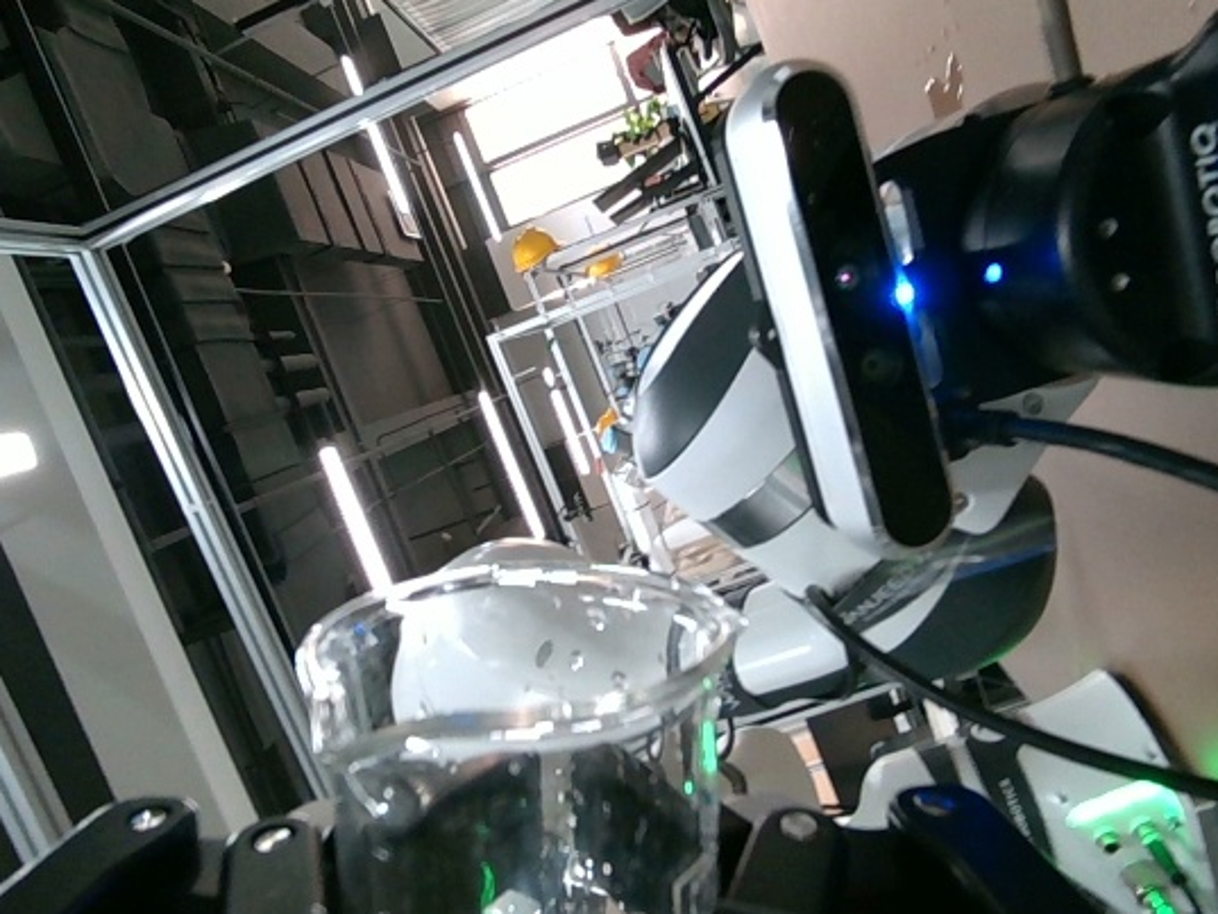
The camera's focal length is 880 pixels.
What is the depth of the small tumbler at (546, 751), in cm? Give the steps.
Physical size ≈ 4.6 cm
Opposite edges: (316, 751), (715, 751)
Size in the image = 715 - 316 = 399 px
Depth = focal length · physical size / size in the image = 880 · 4.6 / 399 = 10.1 cm
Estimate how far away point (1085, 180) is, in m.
0.161
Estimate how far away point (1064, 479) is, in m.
0.722
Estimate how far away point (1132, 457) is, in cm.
21.6
